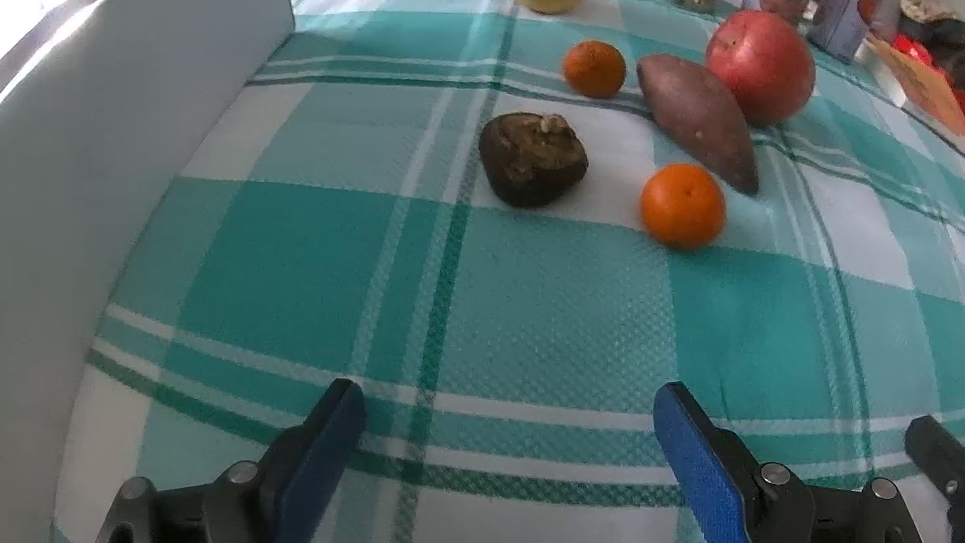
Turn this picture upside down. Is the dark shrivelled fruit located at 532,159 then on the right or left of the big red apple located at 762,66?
right
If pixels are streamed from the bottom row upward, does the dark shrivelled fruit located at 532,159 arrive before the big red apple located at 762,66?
yes
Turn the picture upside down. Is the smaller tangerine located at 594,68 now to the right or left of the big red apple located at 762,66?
right
